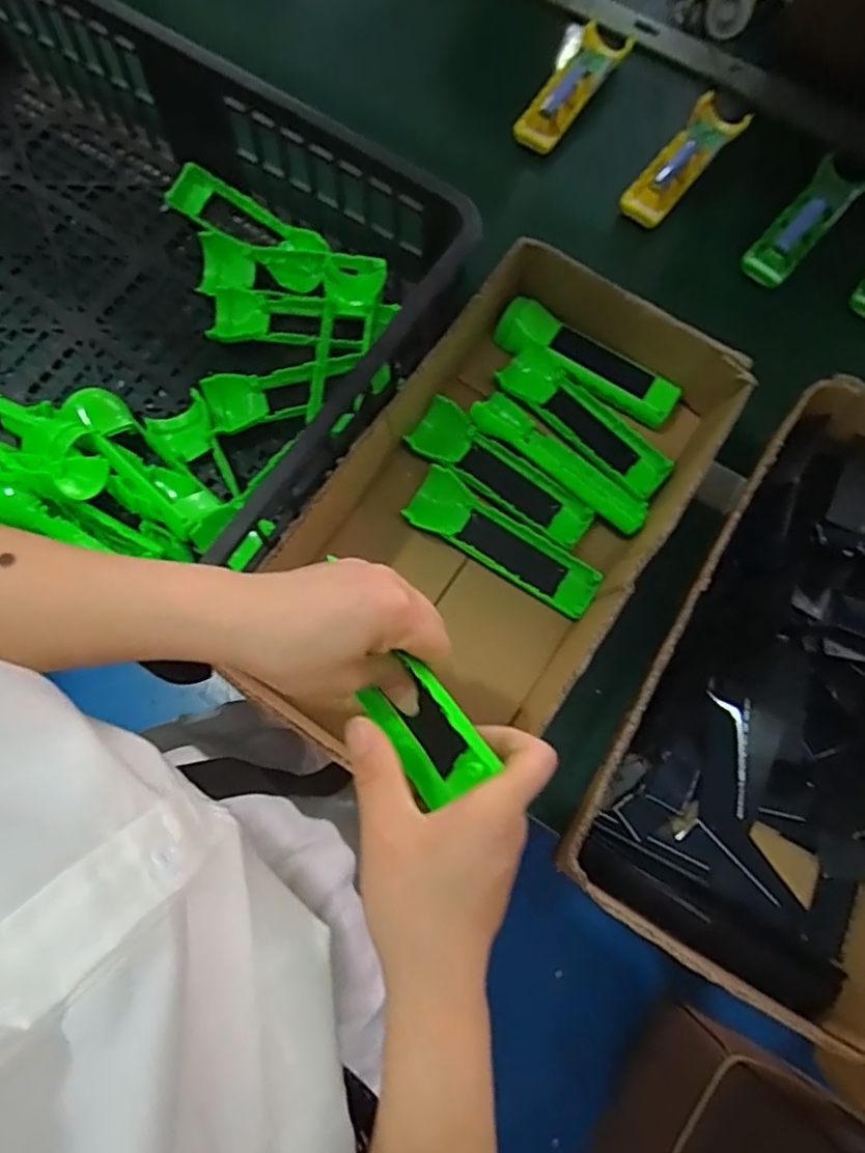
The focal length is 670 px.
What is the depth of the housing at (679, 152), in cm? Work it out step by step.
Edges: (726, 97), (629, 219)
Real span ≈ 16.1 cm
Apparent span = √((726 − 629)² + (219 − 97)²) = 156 px
Distance from the camera = focal length × real span ÷ apparent span = 670 × 16.1 ÷ 156 = 69.1 cm
